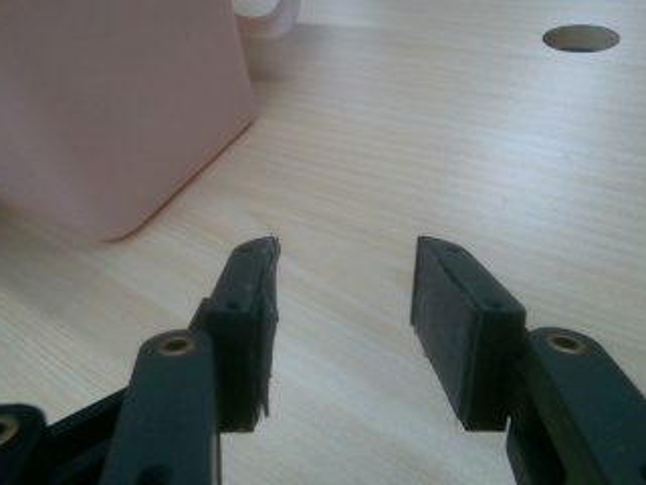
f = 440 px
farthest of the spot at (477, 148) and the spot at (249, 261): spot at (477, 148)
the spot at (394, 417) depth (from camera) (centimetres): 15.6
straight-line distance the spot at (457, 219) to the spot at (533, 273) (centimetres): 4.4
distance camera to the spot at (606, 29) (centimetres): 33.7
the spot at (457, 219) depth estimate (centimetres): 21.9
